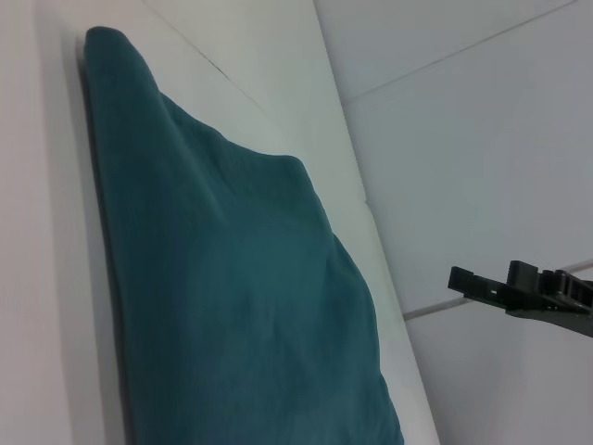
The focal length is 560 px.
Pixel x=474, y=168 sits 33.1 in from the camera.
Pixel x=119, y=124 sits 11.1 in from the camera.
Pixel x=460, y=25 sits 35.1 in from the camera.
